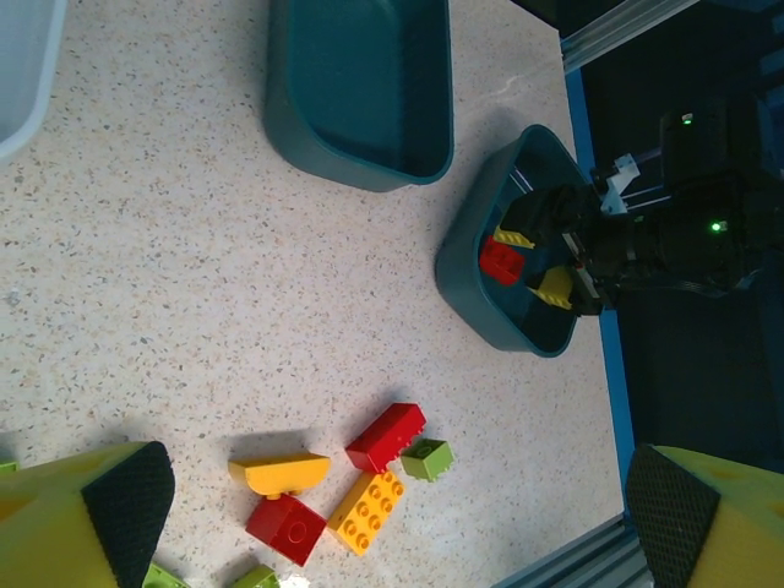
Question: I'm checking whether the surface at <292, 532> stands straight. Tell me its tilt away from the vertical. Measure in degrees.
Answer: 88 degrees

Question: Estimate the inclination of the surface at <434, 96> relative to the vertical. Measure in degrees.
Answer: 7 degrees

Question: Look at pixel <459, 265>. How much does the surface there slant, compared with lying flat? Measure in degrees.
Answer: 80 degrees

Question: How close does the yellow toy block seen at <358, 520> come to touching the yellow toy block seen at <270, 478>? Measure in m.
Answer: 0.042 meters

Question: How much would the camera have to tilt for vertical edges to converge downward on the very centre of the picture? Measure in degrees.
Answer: 40 degrees

